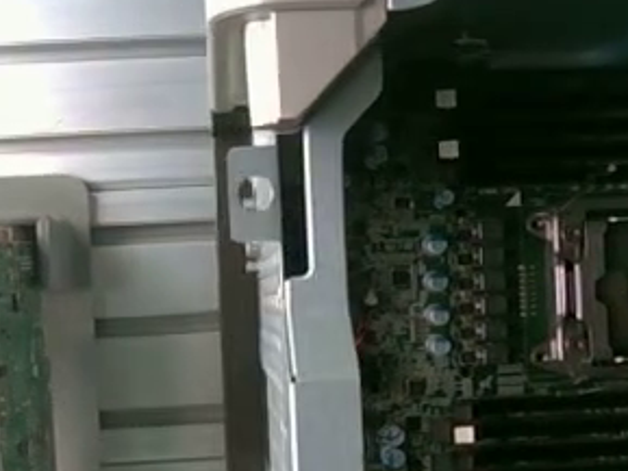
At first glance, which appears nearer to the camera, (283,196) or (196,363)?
(283,196)

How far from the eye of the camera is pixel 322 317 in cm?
21.8

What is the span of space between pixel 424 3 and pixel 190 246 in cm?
18.3

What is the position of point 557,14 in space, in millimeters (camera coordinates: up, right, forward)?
(73, 80, 298)

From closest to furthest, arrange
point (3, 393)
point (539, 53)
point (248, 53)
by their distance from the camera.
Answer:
point (248, 53) → point (3, 393) → point (539, 53)

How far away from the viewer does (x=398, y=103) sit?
361mm

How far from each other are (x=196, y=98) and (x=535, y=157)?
0.476 ft

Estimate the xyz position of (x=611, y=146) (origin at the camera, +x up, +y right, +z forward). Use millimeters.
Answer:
(36, 123, 372)

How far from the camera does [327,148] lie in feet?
0.734

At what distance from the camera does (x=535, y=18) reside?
301 mm

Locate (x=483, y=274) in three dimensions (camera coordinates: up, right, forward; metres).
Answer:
(-0.017, 0.069, 0.357)

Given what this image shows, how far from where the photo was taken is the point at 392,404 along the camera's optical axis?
1.162 feet

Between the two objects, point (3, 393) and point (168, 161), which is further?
point (168, 161)

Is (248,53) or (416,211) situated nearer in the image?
(248,53)

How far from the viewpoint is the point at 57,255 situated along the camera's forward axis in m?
0.334

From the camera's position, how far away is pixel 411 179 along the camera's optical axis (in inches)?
14.27

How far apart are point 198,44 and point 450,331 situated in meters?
0.163

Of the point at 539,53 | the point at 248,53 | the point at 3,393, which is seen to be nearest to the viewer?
the point at 248,53

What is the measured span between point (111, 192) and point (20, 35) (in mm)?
77

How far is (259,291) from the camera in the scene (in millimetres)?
342

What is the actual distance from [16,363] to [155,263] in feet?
0.287

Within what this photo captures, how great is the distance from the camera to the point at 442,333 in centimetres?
35.9

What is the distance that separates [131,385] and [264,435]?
63 millimetres
